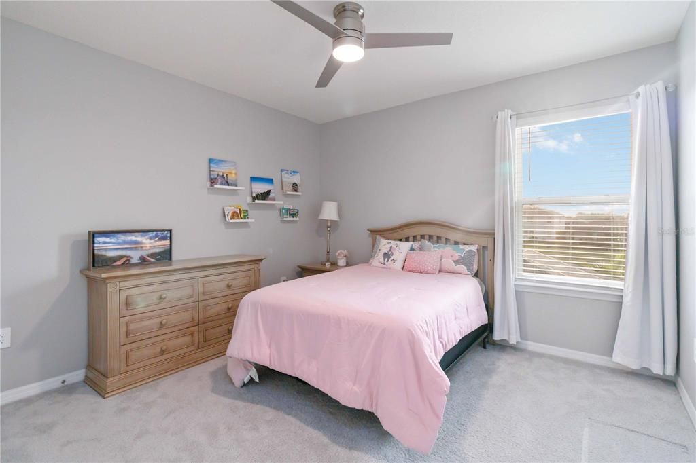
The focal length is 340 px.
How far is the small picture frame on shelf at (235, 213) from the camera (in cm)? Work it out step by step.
Opposite edges: (223, 214), (249, 214)
Actual span ≈ 28.4 cm
Apparent span = 249 − 223 = 26 px
Distance = focal length × actual span / apparent span = 340 × 28.4 / 26 = 371.4 cm
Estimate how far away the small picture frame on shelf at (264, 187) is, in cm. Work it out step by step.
Opposite edges: (262, 176), (262, 201)
Actual span ≈ 28.9 cm
Apparent span = 201 − 176 = 25 px
Distance = focal length × actual span / apparent span = 340 × 28.9 / 25 = 393.0 cm
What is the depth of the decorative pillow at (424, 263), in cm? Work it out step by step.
Opposite edges: (404, 261), (440, 262)
Actual span ≈ 35.8 cm
Apparent span = √((440 − 404)² + (262 − 261)²) = 36 px
Distance = focal length × actual span / apparent span = 340 × 35.8 / 36 = 338.1 cm
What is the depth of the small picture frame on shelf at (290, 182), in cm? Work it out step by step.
Opposite edges: (291, 169), (291, 194)
Actual span ≈ 32.4 cm
Apparent span = 194 − 169 = 25 px
Distance = focal length × actual span / apparent span = 340 × 32.4 / 25 = 440.6 cm
